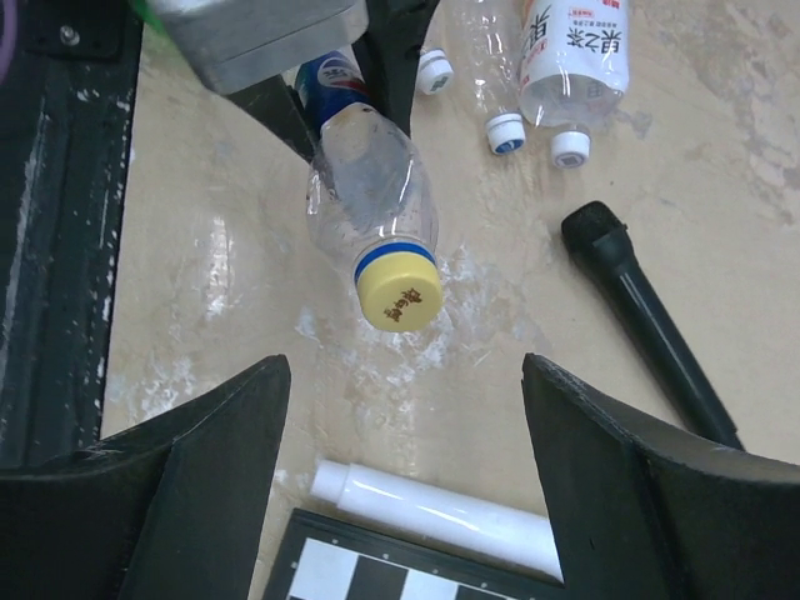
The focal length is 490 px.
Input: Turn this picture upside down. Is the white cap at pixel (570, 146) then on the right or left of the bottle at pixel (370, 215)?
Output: left
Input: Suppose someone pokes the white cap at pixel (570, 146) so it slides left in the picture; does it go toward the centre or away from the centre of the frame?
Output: toward the centre
